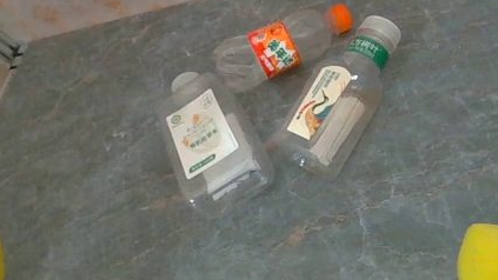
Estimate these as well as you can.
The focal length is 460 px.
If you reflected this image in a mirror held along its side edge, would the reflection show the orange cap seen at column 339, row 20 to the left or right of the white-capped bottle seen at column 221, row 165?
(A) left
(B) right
(A) left
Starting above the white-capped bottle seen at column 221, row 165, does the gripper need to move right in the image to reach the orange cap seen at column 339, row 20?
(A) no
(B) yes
(B) yes
